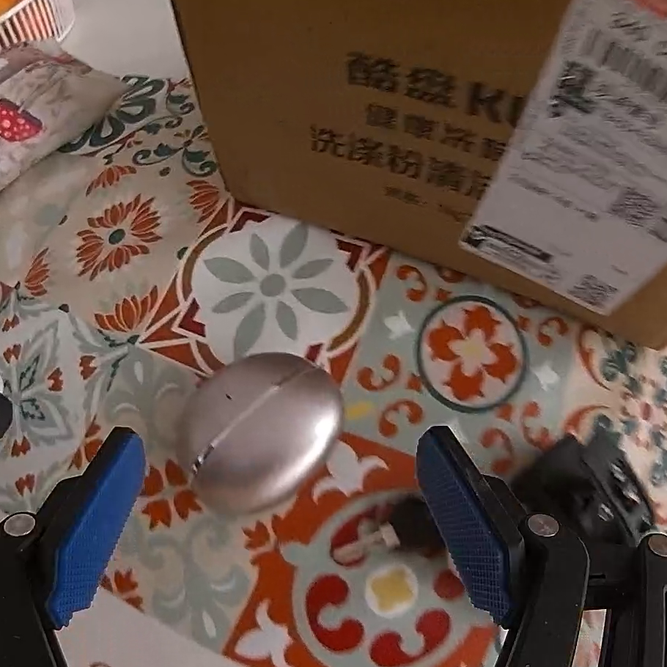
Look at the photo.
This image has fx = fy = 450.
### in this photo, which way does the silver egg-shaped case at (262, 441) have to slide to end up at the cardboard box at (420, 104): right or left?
right

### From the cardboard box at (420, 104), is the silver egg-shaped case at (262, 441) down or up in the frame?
down

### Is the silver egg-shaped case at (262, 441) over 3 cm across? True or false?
True

